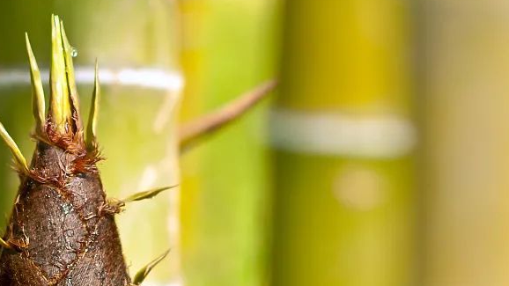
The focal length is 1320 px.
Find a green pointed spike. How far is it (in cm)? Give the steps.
Position in the image: (58, 78)
Opposite edges: (55, 16), (61, 129)
Size in pixels = √((61 - 55)² + (129 - 16)²) = 113 px
Real size ≈ 4.9 cm
Distance = focal length × real size / size in pixels = 1320 × 4.9 / 113 = 57.2 cm
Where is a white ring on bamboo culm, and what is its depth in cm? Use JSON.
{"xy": [88, 77], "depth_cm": 70.9}
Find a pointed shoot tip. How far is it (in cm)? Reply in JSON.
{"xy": [7, 140], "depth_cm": 55.8}
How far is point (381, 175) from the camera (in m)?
0.50
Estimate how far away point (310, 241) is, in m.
0.51
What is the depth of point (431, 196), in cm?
47.4
